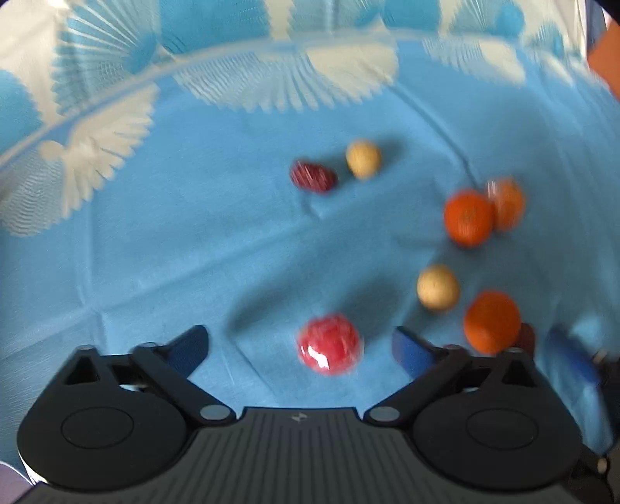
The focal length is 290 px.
If I want a cropped picture showing the orange fruit at pixel (491, 322) without the small red fruit at pixel (313, 177), should I cut from the right or left side?
=> Left.
Numbering them 1 and 2 from the right in this photo, which gets number 1, the orange fruit at pixel (491, 322) or the larger red fruit at pixel (330, 343)?
=> The orange fruit.
